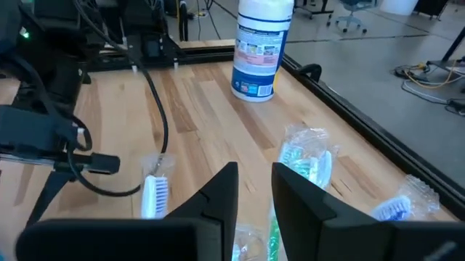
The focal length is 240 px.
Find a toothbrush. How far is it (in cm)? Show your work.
Pixel: (154, 210)
Edges: (142, 196), (167, 198)
Size in pixels = √((167 - 142)² + (198 - 196)²) = 25 px
Actual size ≈ 1.7 cm
Distance from the camera = focal length × actual size / size in pixels = 240 × 1.7 / 25 = 16.3 cm
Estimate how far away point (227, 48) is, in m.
0.747
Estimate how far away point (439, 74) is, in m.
3.088
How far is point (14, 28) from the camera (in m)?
0.221
